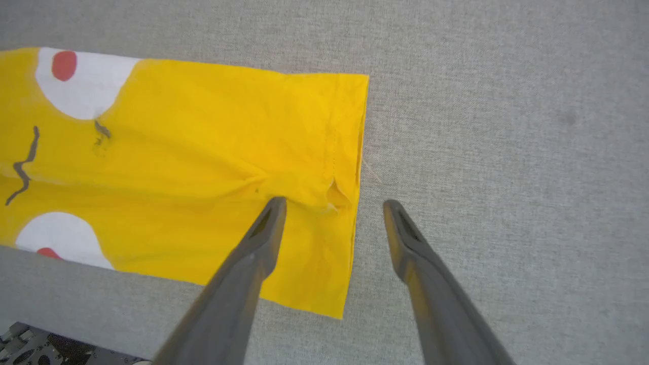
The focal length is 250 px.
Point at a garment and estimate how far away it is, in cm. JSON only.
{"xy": [154, 146], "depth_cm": 14.5}
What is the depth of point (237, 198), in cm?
14.1
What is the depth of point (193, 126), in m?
0.142
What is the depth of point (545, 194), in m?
0.140
